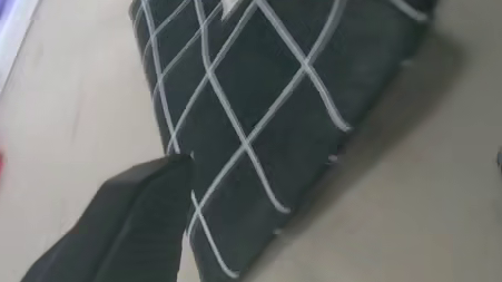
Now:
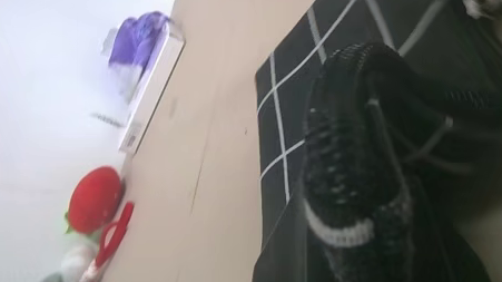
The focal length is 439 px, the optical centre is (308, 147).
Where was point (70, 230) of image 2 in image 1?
out of view
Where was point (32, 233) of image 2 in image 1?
out of view
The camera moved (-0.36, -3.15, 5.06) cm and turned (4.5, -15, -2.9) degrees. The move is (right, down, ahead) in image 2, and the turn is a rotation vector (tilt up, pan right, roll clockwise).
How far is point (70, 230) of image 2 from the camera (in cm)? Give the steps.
In image 1: out of view, so can't triangulate
Depth by eye ≈ 58.2 cm
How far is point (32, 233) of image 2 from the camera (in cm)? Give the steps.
In image 1: out of view, so can't triangulate
Depth by eye ≈ 57.1 cm
